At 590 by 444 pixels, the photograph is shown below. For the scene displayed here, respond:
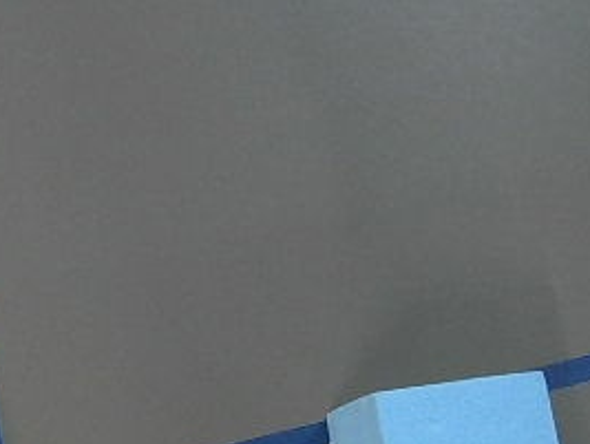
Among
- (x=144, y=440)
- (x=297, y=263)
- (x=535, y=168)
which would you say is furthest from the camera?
(x=535, y=168)

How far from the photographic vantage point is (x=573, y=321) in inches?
16.56

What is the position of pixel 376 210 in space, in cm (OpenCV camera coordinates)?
(3.2, -0.4, 41.6)

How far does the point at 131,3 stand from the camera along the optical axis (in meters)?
0.417

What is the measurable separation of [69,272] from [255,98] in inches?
4.06

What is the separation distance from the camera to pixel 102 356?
377 mm

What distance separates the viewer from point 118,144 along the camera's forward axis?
1.314 feet

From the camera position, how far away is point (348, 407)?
36.4cm

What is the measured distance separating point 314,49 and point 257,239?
3.31 inches

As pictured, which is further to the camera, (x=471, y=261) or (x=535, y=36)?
(x=535, y=36)

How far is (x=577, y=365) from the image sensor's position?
416 millimetres

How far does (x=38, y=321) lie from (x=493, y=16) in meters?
0.228

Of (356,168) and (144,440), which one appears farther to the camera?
(356,168)

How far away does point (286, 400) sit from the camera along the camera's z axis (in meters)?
0.388

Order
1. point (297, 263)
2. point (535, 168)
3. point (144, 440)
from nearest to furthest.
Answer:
point (144, 440) < point (297, 263) < point (535, 168)

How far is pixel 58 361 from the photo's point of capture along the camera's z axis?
1.223 feet

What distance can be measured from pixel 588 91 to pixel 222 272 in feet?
0.572

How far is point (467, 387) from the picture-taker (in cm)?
34.1

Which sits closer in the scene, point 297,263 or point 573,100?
point 297,263

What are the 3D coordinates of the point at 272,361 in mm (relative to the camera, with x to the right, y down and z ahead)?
(-8, 53, 390)

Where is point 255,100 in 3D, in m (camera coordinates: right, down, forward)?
(-0.016, -0.048, 0.417)

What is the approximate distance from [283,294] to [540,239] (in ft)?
0.354

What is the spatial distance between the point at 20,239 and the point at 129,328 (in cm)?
5.3
